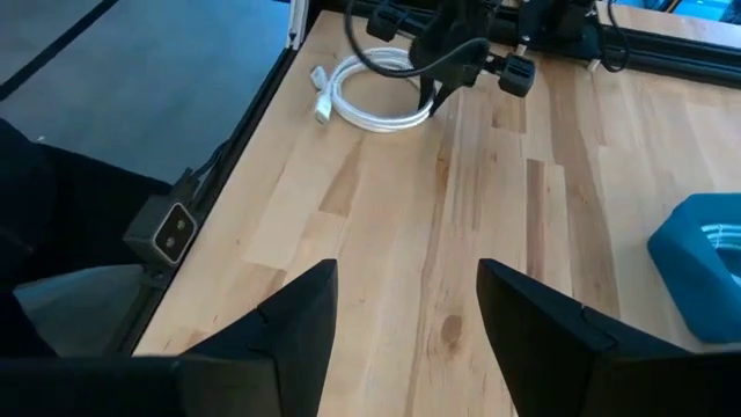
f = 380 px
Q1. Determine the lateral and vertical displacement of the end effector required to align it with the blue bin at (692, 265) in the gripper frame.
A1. Shift 26.3 centimetres to the right and 10.5 centimetres down.

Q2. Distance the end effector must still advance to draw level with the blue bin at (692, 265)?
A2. The blue bin at (692, 265): 19.2 centimetres.

